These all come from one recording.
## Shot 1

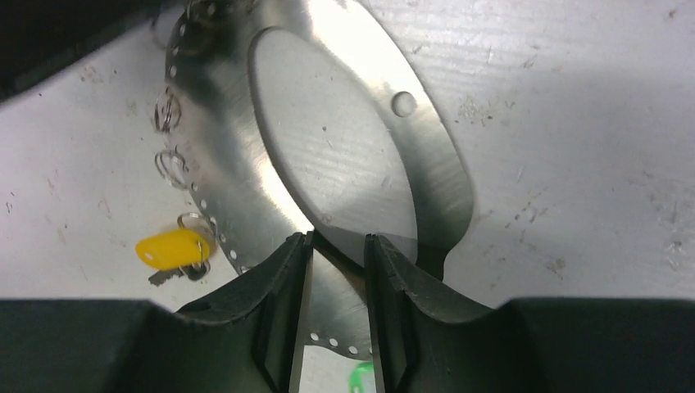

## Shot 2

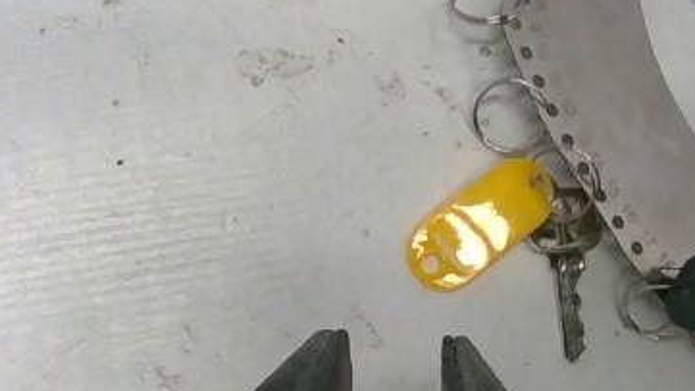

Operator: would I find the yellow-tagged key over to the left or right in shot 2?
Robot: right
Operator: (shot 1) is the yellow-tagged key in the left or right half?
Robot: left
